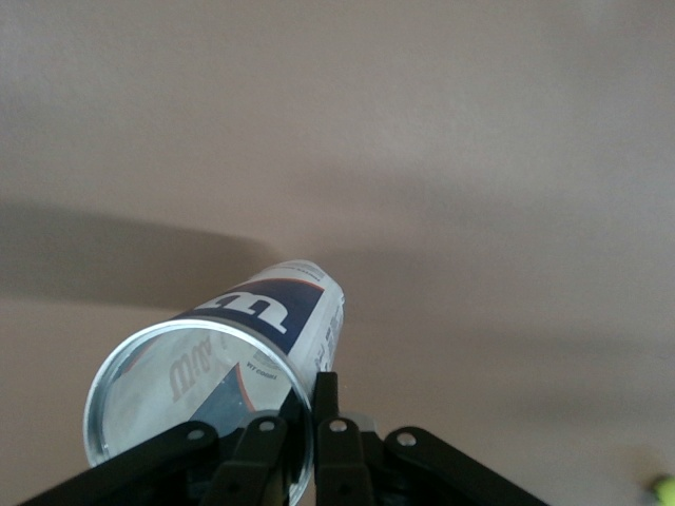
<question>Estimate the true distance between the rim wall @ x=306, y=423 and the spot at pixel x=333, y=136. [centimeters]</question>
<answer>They're about 28.7 cm apart.</answer>
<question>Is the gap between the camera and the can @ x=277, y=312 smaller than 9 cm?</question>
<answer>Nope.</answer>
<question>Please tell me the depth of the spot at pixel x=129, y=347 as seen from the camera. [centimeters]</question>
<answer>The spot at pixel x=129, y=347 sits about 14.9 cm away.</answer>
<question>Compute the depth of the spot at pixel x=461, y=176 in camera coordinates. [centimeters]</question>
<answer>I'd say 41.7 cm.</answer>
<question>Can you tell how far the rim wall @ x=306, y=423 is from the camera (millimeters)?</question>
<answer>The depth is 135 mm.</answer>
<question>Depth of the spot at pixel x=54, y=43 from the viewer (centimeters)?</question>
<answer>The camera is 29.5 cm from the spot at pixel x=54, y=43.</answer>
